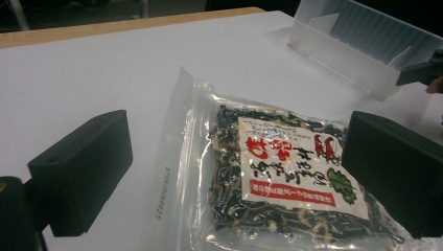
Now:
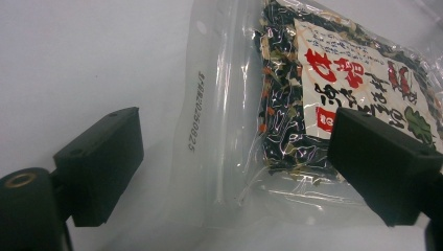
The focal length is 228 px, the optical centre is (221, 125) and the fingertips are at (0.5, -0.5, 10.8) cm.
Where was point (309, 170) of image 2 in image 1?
[245, 226]
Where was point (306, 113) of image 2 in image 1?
[243, 184]
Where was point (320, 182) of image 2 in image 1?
[255, 234]
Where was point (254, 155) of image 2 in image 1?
[207, 218]
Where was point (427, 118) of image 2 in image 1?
[348, 175]
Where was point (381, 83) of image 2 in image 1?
[307, 153]
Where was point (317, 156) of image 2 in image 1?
[250, 215]
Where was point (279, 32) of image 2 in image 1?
[225, 130]
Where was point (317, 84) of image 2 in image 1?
[252, 162]
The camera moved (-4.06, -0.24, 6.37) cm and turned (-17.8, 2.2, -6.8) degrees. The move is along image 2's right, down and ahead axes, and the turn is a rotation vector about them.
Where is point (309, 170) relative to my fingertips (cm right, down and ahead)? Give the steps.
Same point in image 1: (245, 226)
Lens distortion: small
Corrected for the turn = (245, 226) rotated by (17.8, -2.2, 6.8) degrees = (227, 151)
Disparity in x = 227 − 309 = -82 px
Pixels from centre = 227 − 221 = 6 px
Depth = (focal length × move right − pixels from centre × move ahead) ÷ disparity = (228 × (-4.06) − 6 × 6.37) ÷ (-82) = (-925.68 − 38.22) ÷ (-82) = -963.9 ÷ (-82) = 11.8 cm
Right of the camera = (x − centre x) × depth ÷ focal length = (309 − 221) × 11.8 ÷ 228 = 4.6 cm
Down from the camera = (y − centre y) × depth ÷ focal length = (170 − 125) × 11.8 ÷ 228 = 2.3 cm
From the fingertips = (right, down, depth) − fingertips = (4.6, 2.3, 11.8) − (0.5, -0.5, 10.8) = (4.1, 2.8, 1.0) cm
Is that point where the fingertips would close? no
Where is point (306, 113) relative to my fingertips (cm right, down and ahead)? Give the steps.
Same point in image 1: (243, 184)
Lens distortion: small
Corrected for the turn = (243, 184) rotated by (17.8, -2.2, 6.8) degrees = (231, 114)
Disparity in x = 231 − 306 = -75 px
Pixels from centre = 231 − 221 = 10 px
Depth = (focal length × move right − pixels from centre × move ahead) ÷ disparity = (228 × (-4.06) − 10 × 6.37) ÷ (-75) = (-925.68 − 63.7) ÷ (-75) = -989.38 ÷ (-75) = 13.2 cm
Right of the camera = (x − centre x) × depth ÷ focal length = (306 − 221) × 13.2 ÷ 228 = 4.9 cm
Down from the camera = (y − centre y) × depth ÷ focal length = (113 − 125) × 13.2 ÷ 228 = -0.7 cm
From the fingertips = (right, down, depth) − fingertips = (4.9, -0.7, 13.2) − (0.5, -0.5, 10.8) = (4.4, -0.2, 2.4) cm
Is that point where the fingertips would close? no
